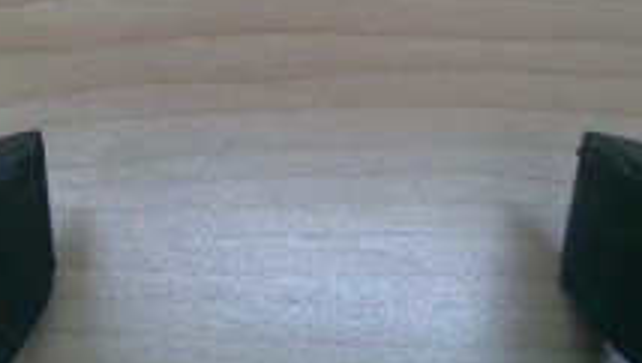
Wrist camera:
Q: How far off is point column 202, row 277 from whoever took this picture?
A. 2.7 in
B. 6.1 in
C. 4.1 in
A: C.
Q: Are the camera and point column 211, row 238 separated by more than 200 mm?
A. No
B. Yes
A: A.
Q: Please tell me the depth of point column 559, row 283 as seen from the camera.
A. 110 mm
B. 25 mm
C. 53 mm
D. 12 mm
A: A.
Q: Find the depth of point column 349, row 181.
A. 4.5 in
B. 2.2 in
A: A.
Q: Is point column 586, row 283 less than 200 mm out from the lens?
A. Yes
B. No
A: A.
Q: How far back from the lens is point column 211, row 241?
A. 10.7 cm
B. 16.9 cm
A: A.
